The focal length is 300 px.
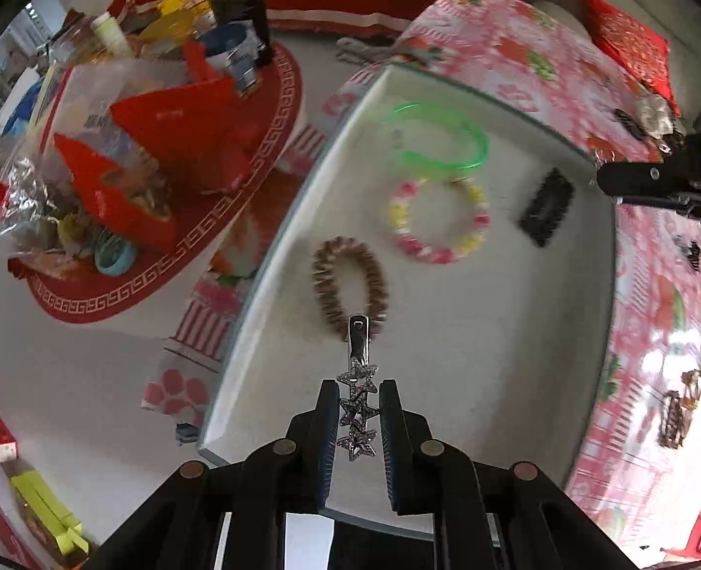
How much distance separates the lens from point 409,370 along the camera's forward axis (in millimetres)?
165

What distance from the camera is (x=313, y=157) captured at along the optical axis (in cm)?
19.8

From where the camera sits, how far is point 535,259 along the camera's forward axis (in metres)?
0.184

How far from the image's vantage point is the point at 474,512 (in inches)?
1.80

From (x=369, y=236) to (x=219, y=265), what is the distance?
9.1 cm

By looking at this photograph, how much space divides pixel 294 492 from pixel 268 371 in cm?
11.0

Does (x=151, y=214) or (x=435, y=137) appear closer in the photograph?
(x=435, y=137)

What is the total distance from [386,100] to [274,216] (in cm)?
13.7

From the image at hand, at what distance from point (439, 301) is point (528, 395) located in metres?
0.087

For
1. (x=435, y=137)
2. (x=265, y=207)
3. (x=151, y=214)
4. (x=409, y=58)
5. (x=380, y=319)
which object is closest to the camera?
(x=380, y=319)

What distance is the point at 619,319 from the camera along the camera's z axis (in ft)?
0.592

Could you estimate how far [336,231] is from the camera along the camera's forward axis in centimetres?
18.6

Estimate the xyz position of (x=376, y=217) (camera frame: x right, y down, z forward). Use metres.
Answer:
(0.016, -0.043, 0.188)

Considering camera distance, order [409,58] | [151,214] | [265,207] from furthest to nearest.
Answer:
[151,214]
[409,58]
[265,207]

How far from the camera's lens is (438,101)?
0.206 meters

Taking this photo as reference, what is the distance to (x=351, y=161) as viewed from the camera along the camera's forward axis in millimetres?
198

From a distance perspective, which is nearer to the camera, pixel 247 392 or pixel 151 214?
pixel 247 392

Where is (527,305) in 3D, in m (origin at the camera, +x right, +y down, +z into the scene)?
(0.117, 0.011, 0.176)

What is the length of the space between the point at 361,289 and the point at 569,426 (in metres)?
0.164

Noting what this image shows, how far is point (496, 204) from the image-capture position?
0.193 meters

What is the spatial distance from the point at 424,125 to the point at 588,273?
17.1 centimetres

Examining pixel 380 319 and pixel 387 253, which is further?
pixel 387 253

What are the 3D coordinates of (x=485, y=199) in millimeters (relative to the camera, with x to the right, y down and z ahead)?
(91, -60, 188)
